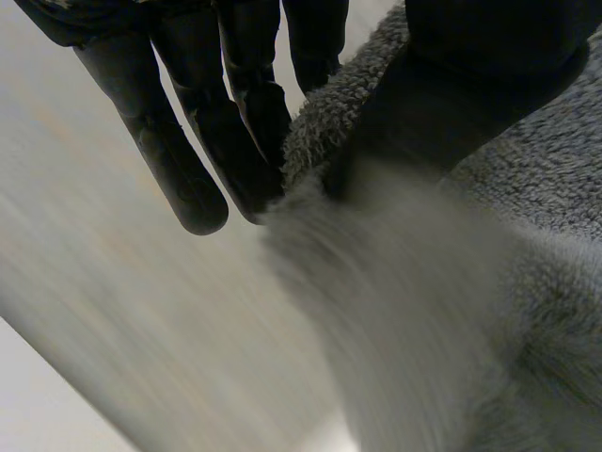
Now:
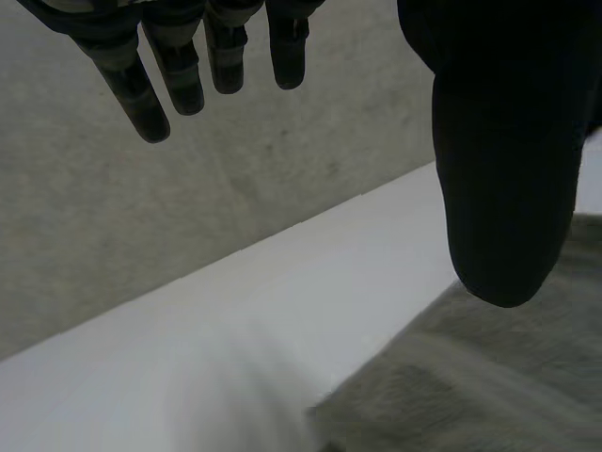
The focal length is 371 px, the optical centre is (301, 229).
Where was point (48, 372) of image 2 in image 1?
out of view
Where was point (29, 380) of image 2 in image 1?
out of view
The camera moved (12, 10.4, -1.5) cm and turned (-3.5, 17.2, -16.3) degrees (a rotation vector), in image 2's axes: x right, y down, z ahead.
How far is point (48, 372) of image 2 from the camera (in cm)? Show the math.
In image 1: out of view, so can't triangulate
Depth ~ 44.8 cm
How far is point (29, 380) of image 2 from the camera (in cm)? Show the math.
In image 1: out of view, so can't triangulate
Depth ~ 44.6 cm
